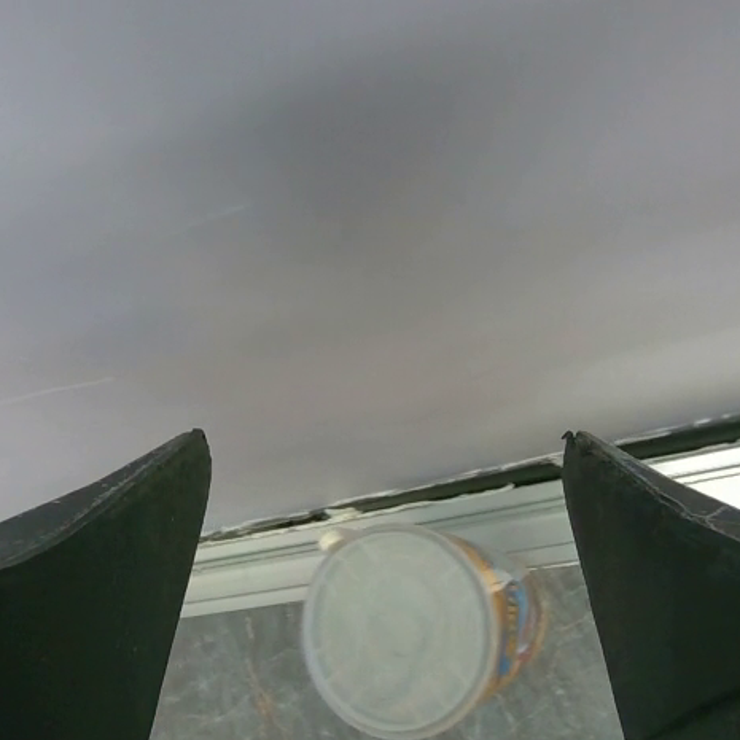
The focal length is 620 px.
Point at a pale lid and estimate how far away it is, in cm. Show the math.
Position in the image: (408, 645)
Edges: (364, 532), (431, 734)
Apparent size = √((431 − 364)² + (734 − 532)²) = 213 px
Physical size ≈ 6.4 cm
Distance from the camera = focal length × physical size ÷ apparent size = 620 × 6.4 ÷ 213 = 18.6 cm
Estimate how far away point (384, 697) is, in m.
0.193
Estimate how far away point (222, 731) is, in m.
0.357
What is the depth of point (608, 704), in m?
0.294
